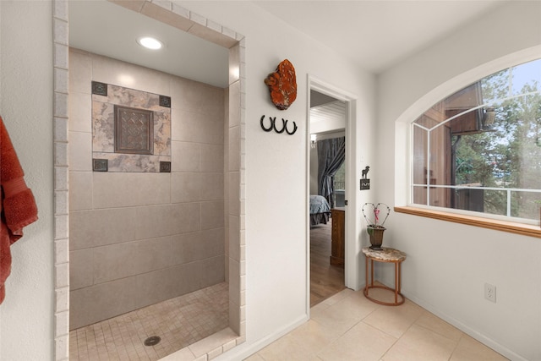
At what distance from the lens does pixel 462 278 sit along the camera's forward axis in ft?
6.39

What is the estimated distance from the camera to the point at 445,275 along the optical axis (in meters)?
2.08

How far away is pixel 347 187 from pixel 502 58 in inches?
61.7

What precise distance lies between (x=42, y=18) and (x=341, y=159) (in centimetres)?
624

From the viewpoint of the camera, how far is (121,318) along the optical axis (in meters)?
2.17

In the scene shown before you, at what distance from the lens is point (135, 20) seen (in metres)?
1.63

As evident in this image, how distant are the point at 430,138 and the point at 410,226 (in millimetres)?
931

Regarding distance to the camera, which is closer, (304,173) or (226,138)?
(304,173)

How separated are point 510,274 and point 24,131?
294cm

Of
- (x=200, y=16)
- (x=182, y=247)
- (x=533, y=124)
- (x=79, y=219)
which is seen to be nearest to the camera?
(x=200, y=16)

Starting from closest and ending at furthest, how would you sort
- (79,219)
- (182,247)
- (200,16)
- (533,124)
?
(200,16) < (533,124) < (79,219) < (182,247)

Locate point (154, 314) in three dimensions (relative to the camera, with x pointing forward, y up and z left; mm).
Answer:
(2236, -1268, 1104)

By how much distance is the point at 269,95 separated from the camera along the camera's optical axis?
5.73 ft

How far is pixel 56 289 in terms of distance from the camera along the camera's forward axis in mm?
1049

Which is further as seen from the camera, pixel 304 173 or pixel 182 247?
pixel 182 247

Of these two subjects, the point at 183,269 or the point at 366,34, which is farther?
the point at 183,269

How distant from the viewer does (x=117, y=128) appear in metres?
2.16

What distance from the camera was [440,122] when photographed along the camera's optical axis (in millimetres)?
2328

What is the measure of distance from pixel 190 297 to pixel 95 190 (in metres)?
1.44

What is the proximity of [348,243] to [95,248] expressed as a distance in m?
2.51

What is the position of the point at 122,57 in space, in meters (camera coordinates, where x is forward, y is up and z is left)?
(2.13, 1.11, 1.33)

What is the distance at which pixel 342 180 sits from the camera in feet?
22.4

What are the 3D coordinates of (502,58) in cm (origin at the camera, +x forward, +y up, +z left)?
(173, 89, -170)
